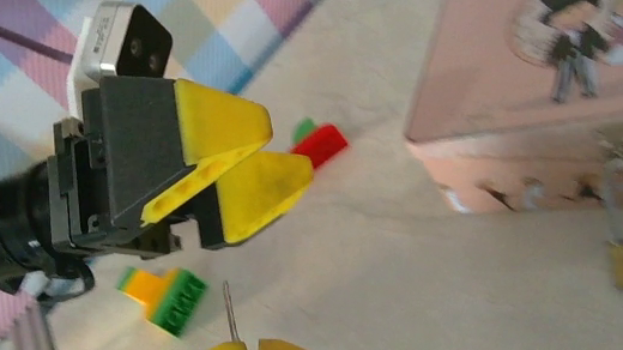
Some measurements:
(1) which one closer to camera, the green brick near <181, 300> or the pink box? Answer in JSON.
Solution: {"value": "pink box"}
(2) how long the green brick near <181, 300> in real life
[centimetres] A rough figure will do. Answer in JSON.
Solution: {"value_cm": 6}
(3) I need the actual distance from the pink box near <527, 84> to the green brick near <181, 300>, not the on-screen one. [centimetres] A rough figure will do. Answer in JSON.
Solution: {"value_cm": 36}
